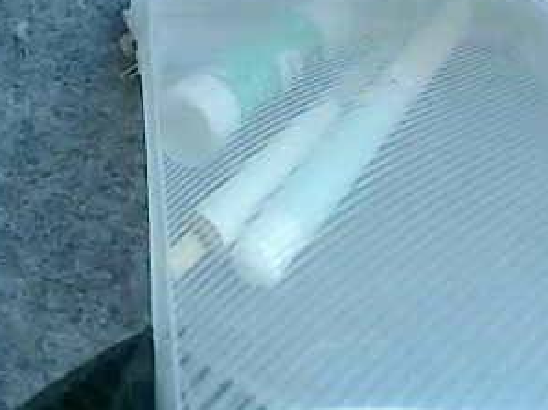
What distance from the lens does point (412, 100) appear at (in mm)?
255

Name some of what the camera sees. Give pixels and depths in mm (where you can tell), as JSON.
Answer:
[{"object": "pouch", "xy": [440, 239]}, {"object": "green-and-white tube", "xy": [230, 89], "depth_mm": 248}]

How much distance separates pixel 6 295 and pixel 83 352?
30mm

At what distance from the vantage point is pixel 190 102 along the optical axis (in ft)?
0.80

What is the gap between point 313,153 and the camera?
0.25 m

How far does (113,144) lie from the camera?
25.8 cm

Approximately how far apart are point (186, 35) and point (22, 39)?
0.05m

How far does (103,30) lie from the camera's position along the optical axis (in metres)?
0.26

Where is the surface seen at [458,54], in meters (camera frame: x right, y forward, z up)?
(0.055, 0.260, 0.045)

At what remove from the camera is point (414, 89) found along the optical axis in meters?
0.26

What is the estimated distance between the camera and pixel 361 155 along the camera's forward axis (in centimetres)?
25.0

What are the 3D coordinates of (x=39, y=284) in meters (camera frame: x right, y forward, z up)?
(-0.072, 0.251, -0.024)

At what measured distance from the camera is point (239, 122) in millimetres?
245

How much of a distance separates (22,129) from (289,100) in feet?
0.27

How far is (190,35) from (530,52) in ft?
0.34
